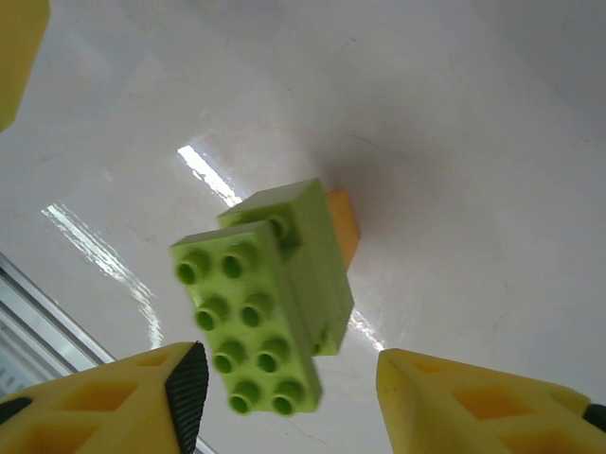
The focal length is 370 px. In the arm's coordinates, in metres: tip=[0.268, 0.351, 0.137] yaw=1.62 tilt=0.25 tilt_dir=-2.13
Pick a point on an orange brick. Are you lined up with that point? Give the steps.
Orange brick: at (346, 224)
Spot straight below the gripper: (333, 275)
Gap right in the picture ≈ -0.001 m
Gap up in the picture ≈ 0.002 m
Picture right, in the arm's axes = (cos(yaw), sin(yaw)) = (cos(1.62), sin(1.62)) = (-0.049, 0.999)
Picture up, in the arm's axes = (-sin(yaw), cos(yaw)) = (-0.999, -0.049)
Move = gap right × picture right + gap up × picture up = -0.001 × (-0.049, 0.999) + 0.002 × (-0.999, -0.049) = (-0.002, -0.001) m
Goal = tip + move = (0.268, 0.351) + (-0.002, -0.001) = (0.266, 0.350) m
Length of the move = √((-0.002)² + (-0.001)²) = 0.002 m
Lined up (within 0.02 m)? 0.002 < 0.02, so yes
